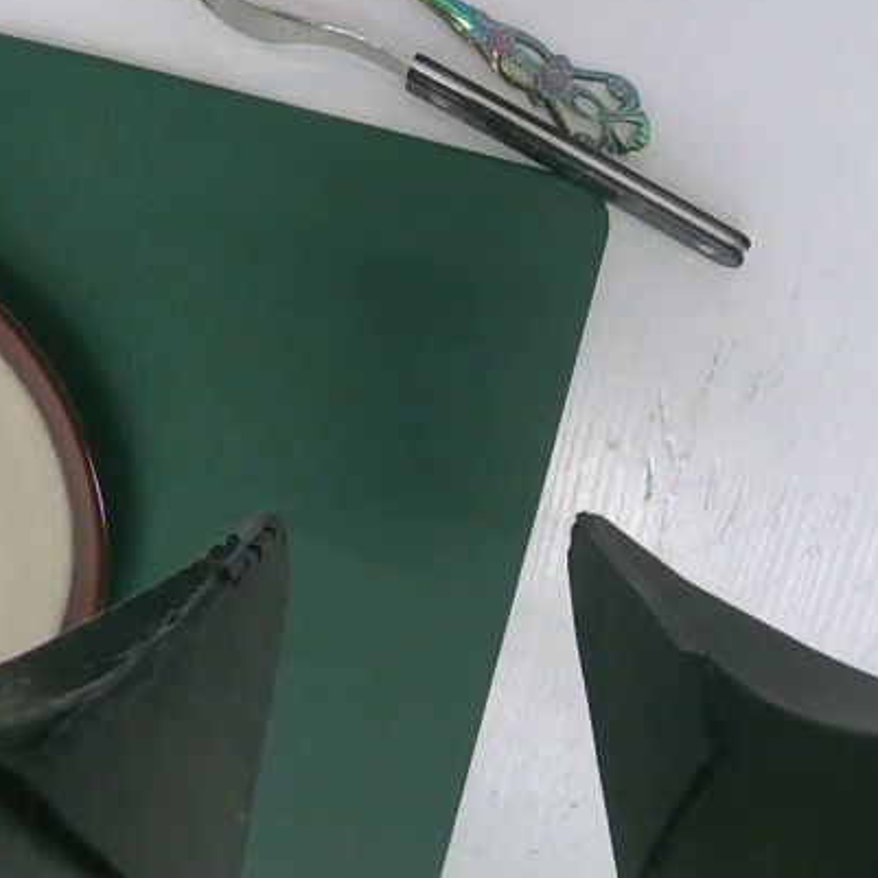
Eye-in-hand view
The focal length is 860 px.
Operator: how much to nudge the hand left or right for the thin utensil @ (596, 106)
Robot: right: 2.0 inches
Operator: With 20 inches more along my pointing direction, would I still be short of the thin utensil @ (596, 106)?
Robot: no
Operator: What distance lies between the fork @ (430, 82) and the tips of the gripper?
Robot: around 6.1 inches
